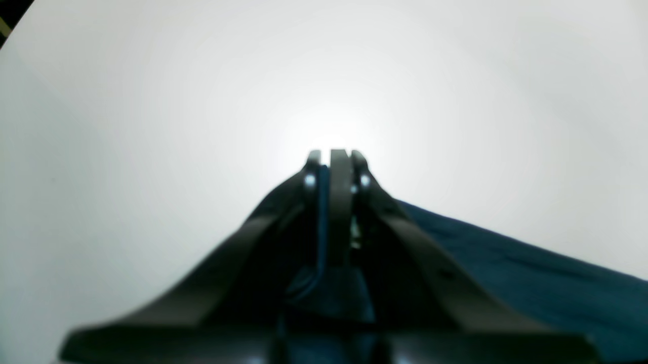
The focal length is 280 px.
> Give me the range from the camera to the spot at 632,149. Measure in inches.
7.4
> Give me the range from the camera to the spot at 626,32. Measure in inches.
9.1
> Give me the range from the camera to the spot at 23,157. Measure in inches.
7.5
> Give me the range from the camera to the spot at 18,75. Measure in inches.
8.5
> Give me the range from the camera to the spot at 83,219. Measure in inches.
6.8
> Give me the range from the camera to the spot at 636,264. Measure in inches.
6.3
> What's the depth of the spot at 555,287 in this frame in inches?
6.1
